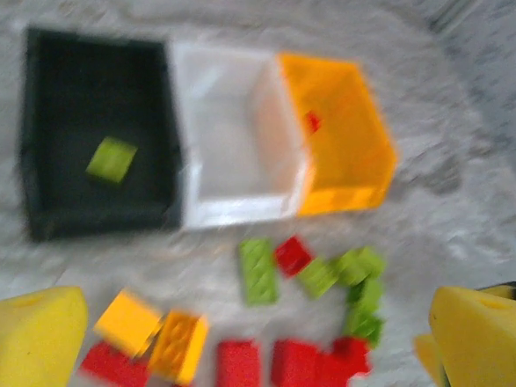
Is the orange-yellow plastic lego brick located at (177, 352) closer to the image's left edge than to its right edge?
yes
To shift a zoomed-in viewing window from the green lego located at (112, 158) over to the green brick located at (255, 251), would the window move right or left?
right
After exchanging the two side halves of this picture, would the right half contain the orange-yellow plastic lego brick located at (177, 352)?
yes
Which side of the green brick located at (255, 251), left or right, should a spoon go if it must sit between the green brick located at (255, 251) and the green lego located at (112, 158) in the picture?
left
